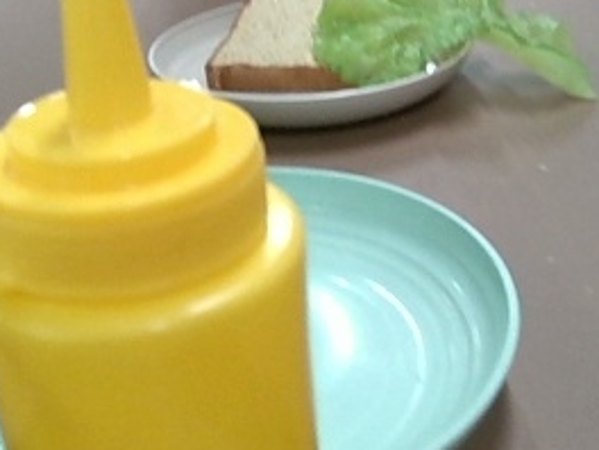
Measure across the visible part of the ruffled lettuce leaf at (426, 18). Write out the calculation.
Physical span ≈ 14.5 cm
Edge pixels: (320, 12), (564, 27)
Span in pixels = √((564 - 320)² + (27 - 12)²) = 244 px
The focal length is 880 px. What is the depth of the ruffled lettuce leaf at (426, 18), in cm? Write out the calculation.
Distance from the camera = focal length × physical span / span in pixels = 880 × 14.5 / 244 = 52.3 cm
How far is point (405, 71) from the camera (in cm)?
49.6
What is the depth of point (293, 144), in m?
0.47
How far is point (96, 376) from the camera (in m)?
0.10
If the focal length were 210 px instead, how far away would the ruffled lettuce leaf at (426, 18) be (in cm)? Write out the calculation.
Distance from the camera = focal length × physical span / span in pixels = 210 × 14.5 / 244 = 12.5 cm
